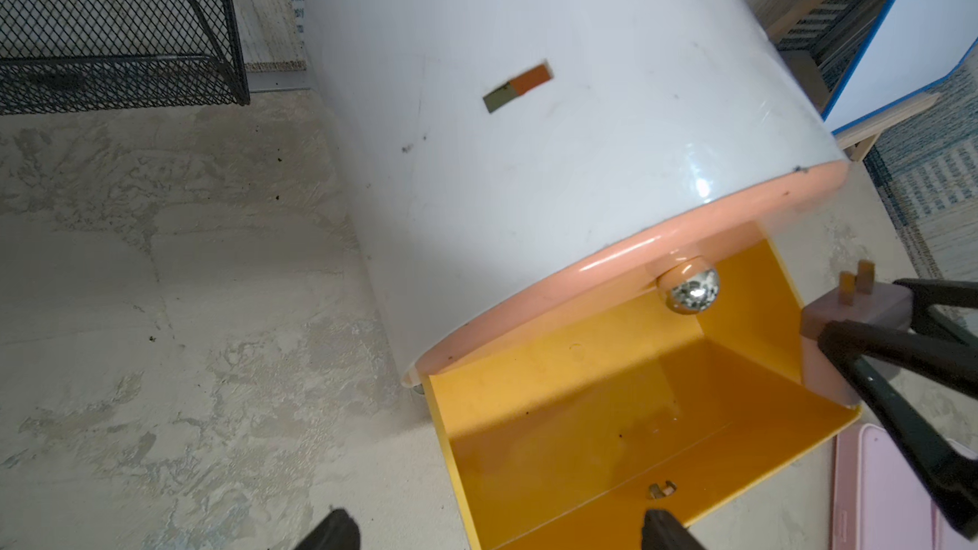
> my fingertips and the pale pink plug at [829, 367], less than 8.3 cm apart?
no
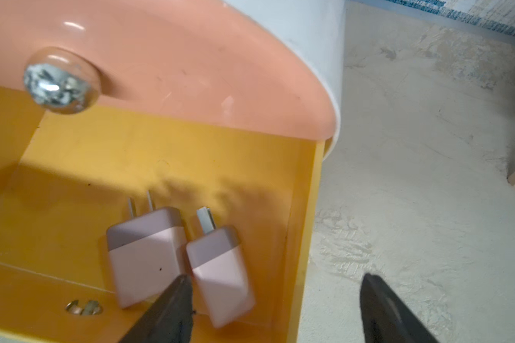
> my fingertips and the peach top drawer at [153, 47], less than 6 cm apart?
no
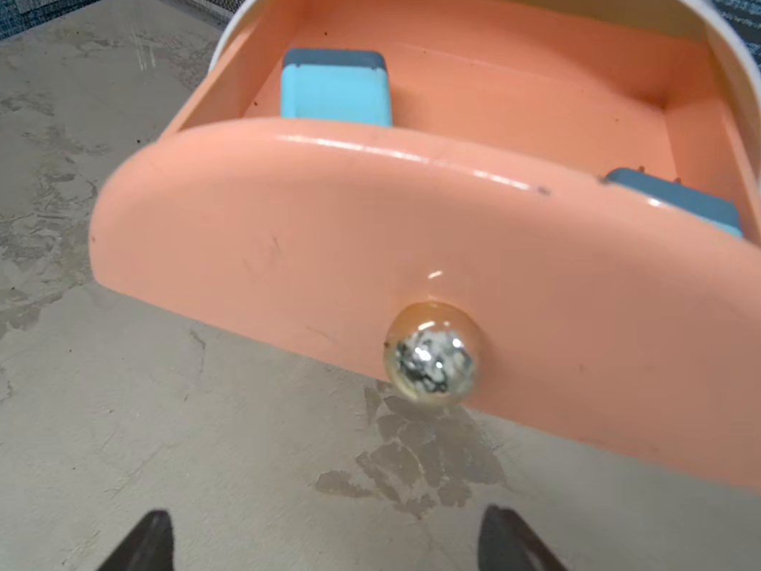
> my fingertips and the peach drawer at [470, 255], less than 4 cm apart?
no
